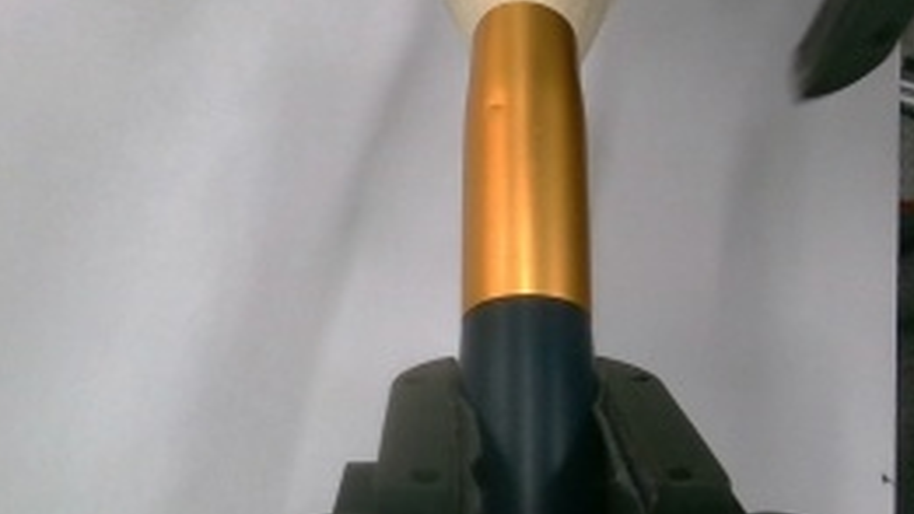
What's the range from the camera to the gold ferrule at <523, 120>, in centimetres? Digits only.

9.0

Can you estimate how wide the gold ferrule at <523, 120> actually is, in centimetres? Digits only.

1.4

